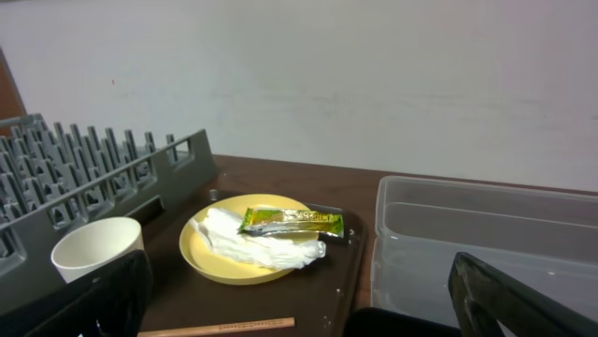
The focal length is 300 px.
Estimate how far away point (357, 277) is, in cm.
35.2
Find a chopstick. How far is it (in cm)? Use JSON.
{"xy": [278, 323], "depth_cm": 29.7}
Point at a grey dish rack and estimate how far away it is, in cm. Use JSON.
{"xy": [76, 162], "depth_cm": 60.1}
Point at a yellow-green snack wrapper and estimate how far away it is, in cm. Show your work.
Location: (266, 221)
Edges: (243, 221), (343, 224)
Span in pixels = sqrt((343 - 243)**2 + (224 - 221)**2) = 100 px
Real span ~ 13.2 cm
Distance = focal length * real span / span in pixels = 300 * 13.2 / 100 = 39.6 cm
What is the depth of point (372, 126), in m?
0.59
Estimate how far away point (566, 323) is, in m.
0.06
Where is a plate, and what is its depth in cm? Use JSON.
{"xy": [225, 271], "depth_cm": 36.4}
